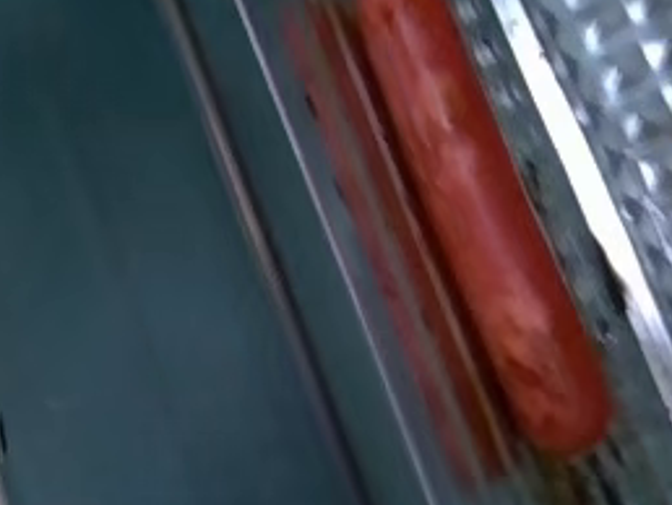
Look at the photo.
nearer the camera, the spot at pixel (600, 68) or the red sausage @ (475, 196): the red sausage @ (475, 196)
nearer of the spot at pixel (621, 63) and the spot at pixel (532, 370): the spot at pixel (532, 370)
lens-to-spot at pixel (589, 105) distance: 14 in
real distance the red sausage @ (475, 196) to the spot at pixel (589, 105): 7 in
